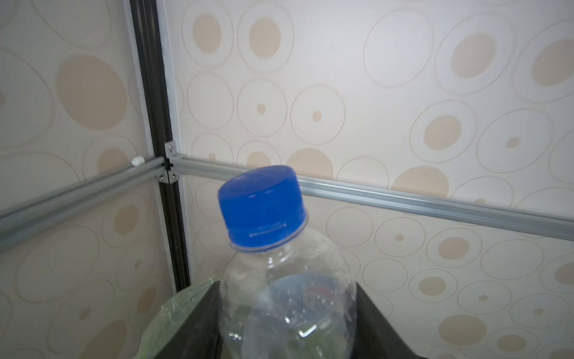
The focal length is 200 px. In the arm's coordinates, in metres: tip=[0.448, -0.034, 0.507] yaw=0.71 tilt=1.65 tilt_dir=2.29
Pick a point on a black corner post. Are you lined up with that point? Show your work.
Black corner post: pixel (161, 124)
Where the gripper would land if lowered straight down: (283, 295)
Error right in the image ≈ -0.257 m
Error up in the image ≈ 0.368 m
Image right, in the arm's axes = (cos(yaw), sin(yaw)) = (cos(0.71), sin(0.71)) = (0.758, 0.652)
Image up, in the arm's axes = (-sin(yaw), cos(yaw)) = (-0.652, 0.758)
Move = error right · image right + error up · image up = -0.257 · (0.758, 0.652) + 0.368 · (-0.652, 0.758) = (-0.435, 0.111) m
Goal = tip + move = (0.448, -0.034) + (-0.435, 0.111) = (0.013, 0.077) m
Length of the move = √((-0.435)² + 0.111²) = 0.449 m
Lined up (within 0.02 m)? 0.449 ≥ 0.02, so no
